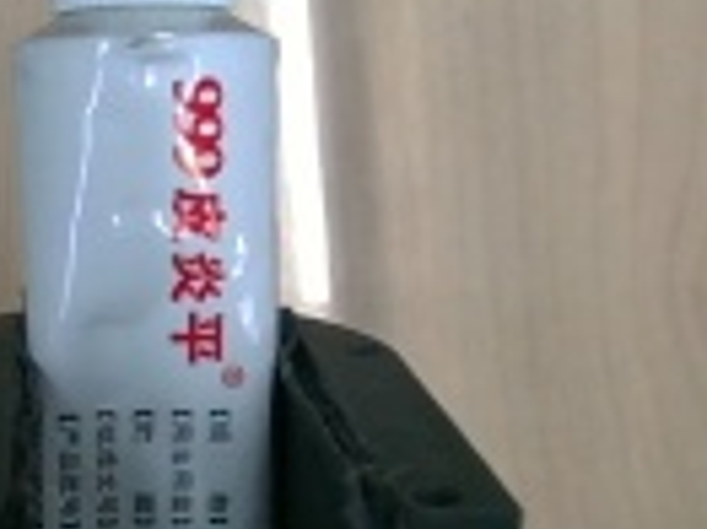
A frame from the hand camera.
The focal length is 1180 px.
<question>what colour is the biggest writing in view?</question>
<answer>red</answer>
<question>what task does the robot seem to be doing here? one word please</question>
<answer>grasping</answer>
<question>closer one? the white tube at (148, 364) / pixel (607, 396)</question>
<answer>white tube at (148, 364)</answer>
<question>How far apart, point to point, are pixel (315, 40) and the white tube at (148, 364) (cm)?</question>
<answer>14.0</answer>
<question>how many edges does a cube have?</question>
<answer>twelve edges</answer>
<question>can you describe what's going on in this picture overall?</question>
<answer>a shiny pale tube with red and dark printed characters stands upright in the left part of the view, with dark gripper-like parts on either side of its lower end. behind it is a light wood-look surface with a bright white strip. the image is fairly blurry, so the small print is hard to read.</answer>
